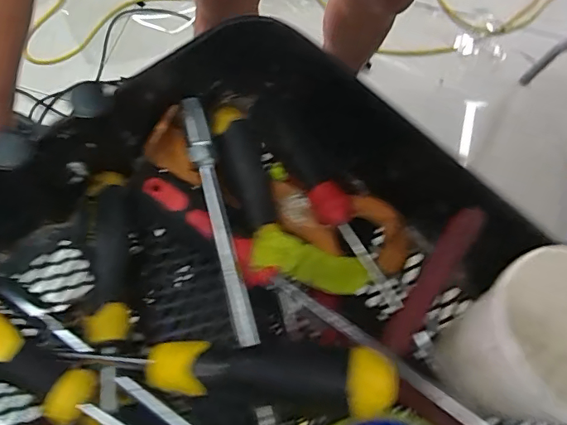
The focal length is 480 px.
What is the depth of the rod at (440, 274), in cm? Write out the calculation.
Edge pixels: (476, 208), (389, 352)
True size ≈ 8.7 cm
Apparent size = √((476 − 389)² + (352 − 208)²) = 168 px
Distance = focal length × true size ÷ apparent size = 480 × 8.7 ÷ 168 = 24.9 cm
